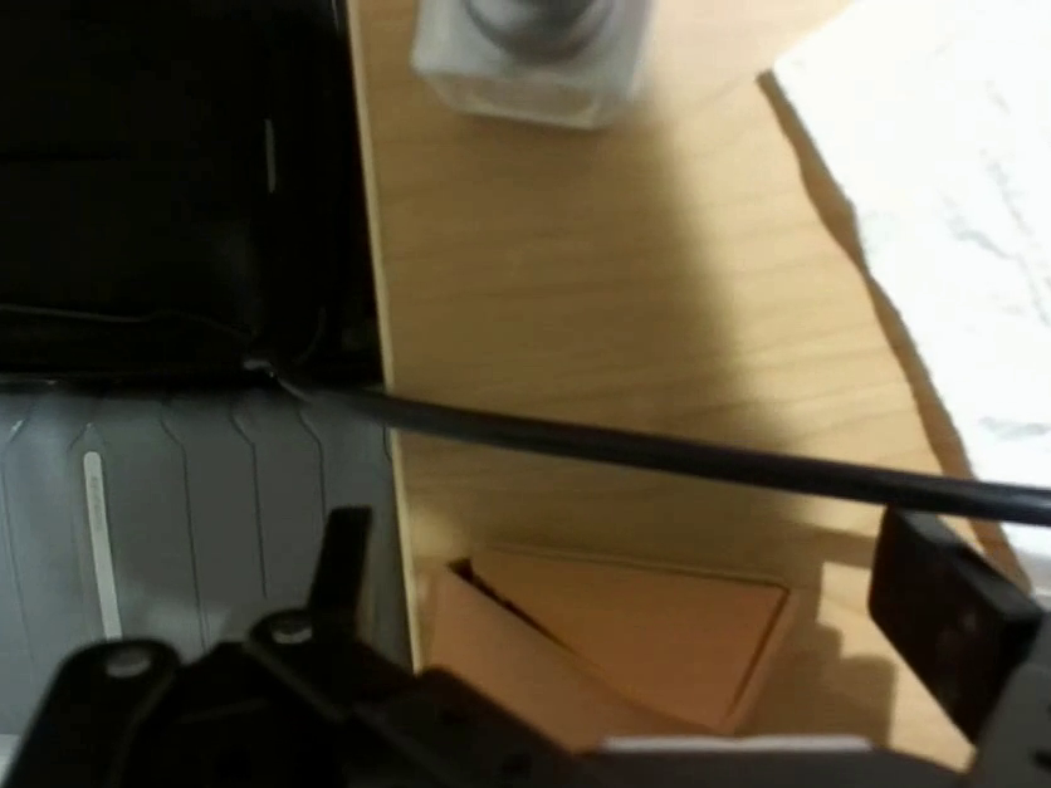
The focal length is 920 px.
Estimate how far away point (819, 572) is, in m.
0.188
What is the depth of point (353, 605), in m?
0.126
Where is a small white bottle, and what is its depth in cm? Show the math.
Pixel: (533, 60)
Edge pixels: (414, 64), (640, 64)
Apparent size = 640 - 414 = 226 px
Real size ≈ 2.9 cm
Distance from the camera = focal length * real size / apparent size = 920 * 2.9 / 226 = 11.8 cm
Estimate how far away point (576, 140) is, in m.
0.171
